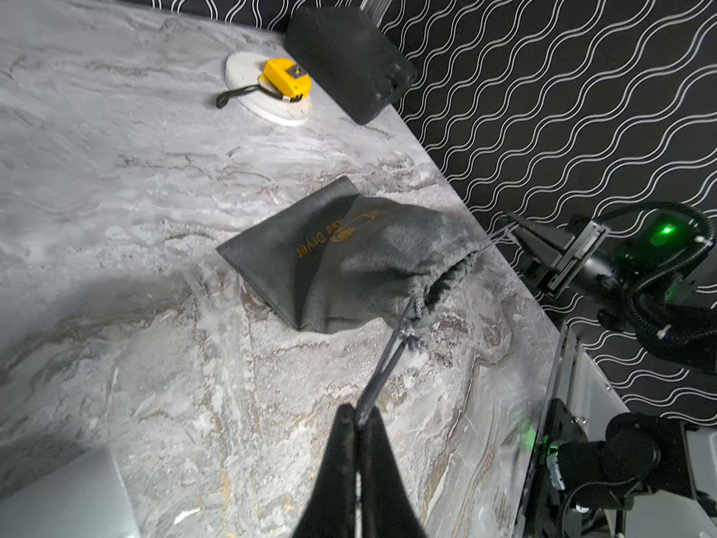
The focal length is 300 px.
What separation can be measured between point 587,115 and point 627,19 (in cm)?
12.1

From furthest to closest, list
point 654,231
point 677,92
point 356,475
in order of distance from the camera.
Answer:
point 677,92, point 654,231, point 356,475

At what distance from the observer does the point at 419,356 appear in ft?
1.182

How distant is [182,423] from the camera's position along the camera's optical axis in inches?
8.49

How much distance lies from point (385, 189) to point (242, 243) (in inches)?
9.97

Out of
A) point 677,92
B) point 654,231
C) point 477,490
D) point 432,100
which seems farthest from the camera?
point 432,100

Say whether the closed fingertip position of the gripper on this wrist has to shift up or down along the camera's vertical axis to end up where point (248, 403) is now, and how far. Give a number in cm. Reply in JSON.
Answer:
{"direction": "down", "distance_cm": 5.2}

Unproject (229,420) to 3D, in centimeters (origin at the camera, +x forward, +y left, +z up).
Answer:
(23.1, 9.6, -10.5)

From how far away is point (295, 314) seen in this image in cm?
29.6

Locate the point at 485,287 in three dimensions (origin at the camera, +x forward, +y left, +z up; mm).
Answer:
(508, -214, -27)

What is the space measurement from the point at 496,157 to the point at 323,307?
0.498 m

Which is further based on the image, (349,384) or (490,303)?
(490,303)

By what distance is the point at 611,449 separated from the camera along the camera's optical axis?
0.338 metres

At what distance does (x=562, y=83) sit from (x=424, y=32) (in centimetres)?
28.5

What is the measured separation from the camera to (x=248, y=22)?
0.483m

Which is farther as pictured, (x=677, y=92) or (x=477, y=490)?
(x=677, y=92)

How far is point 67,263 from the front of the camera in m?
0.218

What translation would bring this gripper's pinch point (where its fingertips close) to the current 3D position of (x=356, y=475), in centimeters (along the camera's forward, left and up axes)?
(-2.2, 0.2, -0.1)

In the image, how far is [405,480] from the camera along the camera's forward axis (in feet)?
0.938

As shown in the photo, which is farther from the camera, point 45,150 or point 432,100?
point 432,100

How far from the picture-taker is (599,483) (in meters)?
0.338

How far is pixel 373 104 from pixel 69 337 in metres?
0.464

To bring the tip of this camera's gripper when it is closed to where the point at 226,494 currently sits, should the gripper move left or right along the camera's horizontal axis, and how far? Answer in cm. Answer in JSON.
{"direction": "left", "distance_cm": 9.1}

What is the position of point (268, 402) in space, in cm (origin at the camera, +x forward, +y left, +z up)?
(25.1, 7.3, -10.1)

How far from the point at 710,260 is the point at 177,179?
1.857 feet

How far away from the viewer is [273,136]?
38.7cm

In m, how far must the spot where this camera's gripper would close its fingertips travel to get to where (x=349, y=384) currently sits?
0.207
